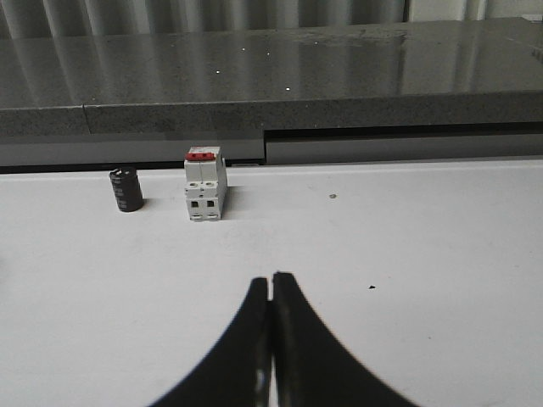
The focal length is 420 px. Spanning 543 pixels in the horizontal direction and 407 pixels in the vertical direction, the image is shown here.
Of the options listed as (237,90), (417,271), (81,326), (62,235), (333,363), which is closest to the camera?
(333,363)

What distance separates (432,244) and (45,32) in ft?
3.657

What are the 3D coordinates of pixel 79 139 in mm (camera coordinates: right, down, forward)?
(-254, -73, 563)

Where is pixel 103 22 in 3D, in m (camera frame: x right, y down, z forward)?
(-0.419, -0.433, 1.066)

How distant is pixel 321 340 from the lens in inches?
3.15

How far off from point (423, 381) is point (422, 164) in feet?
1.119

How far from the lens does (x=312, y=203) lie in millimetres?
494

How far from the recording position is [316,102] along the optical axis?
1.692ft

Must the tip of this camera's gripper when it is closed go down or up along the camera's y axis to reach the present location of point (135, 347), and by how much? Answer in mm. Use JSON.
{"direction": "down", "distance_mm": 86}

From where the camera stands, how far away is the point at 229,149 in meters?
0.581

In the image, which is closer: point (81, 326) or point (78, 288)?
point (81, 326)

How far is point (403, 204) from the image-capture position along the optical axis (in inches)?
18.91

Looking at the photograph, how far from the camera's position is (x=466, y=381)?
0.283 m

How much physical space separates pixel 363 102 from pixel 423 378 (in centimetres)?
32.9

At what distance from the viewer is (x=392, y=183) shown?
20.66 inches

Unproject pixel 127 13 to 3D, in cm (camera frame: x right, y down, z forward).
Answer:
(-35.7, -45.5, 106.8)

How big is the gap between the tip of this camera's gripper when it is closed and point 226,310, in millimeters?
246

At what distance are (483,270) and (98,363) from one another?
12.98 inches

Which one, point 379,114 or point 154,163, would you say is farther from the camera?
point 154,163

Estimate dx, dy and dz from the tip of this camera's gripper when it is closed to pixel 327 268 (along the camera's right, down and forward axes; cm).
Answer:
(5.2, 3.8, 27.3)

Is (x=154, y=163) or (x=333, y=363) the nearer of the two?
(x=333, y=363)

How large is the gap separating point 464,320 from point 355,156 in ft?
0.967

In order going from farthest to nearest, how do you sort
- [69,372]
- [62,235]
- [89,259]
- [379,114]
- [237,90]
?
[237,90]
[379,114]
[62,235]
[89,259]
[69,372]

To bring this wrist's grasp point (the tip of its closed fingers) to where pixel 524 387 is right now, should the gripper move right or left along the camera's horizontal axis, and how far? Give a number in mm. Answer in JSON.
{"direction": "right", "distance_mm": 165}

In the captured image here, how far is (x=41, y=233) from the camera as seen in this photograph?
46.6cm

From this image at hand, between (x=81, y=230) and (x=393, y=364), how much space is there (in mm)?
350

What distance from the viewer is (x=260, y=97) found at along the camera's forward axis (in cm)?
53.3
